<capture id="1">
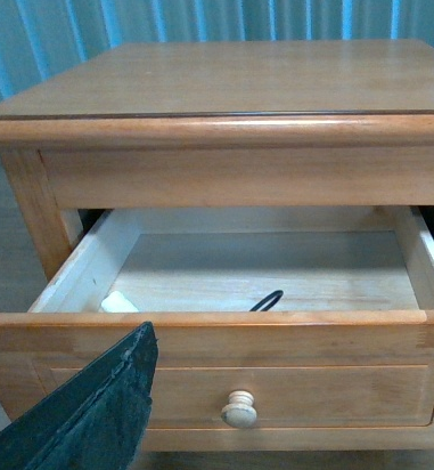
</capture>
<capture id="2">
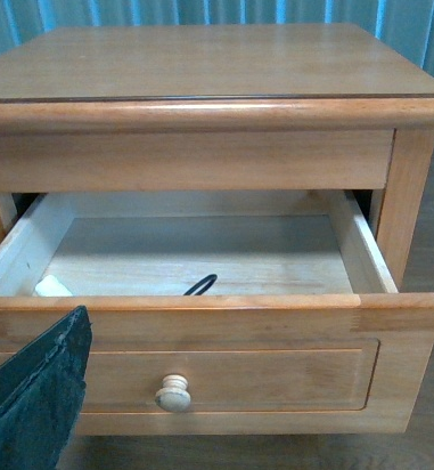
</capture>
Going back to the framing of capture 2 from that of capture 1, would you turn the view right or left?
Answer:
Right.
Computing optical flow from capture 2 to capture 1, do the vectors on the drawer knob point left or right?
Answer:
Right.
